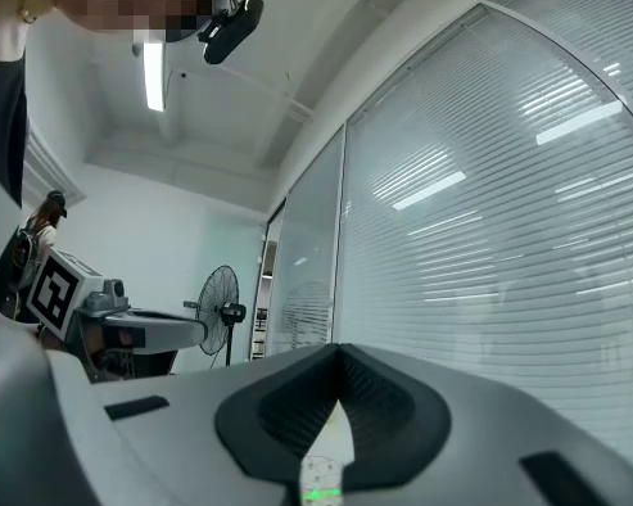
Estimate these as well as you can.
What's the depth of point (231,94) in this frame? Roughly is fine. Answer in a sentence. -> It's about 194 centimeters away.
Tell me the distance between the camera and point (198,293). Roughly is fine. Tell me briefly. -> Estimated at 224 centimeters.
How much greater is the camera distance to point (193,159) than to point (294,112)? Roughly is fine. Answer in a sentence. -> It's 63 centimeters farther away.
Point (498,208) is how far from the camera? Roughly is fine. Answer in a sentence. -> It's roughly 33 centimeters from the lens.
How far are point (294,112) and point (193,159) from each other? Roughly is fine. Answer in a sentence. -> My estimate is 177 centimeters.
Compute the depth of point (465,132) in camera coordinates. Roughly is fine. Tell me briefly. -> Looks like 42 centimeters.
